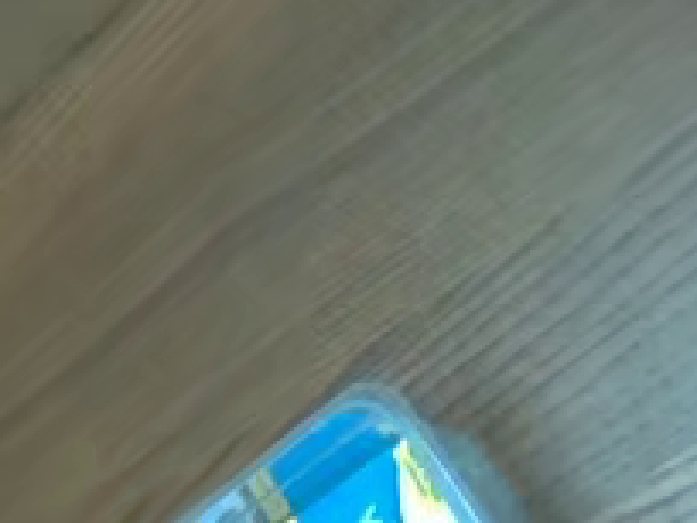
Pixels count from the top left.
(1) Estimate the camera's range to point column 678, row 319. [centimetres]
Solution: Maybe 47.6 centimetres.
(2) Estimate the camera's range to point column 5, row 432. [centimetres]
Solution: Maybe 63.1 centimetres.
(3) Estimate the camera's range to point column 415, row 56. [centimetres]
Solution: Maybe 55.7 centimetres.
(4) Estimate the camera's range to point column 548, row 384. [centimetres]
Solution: Maybe 49.5 centimetres.
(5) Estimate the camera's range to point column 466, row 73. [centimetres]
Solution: Maybe 54.3 centimetres.
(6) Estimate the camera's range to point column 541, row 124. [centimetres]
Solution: Maybe 52.1 centimetres.
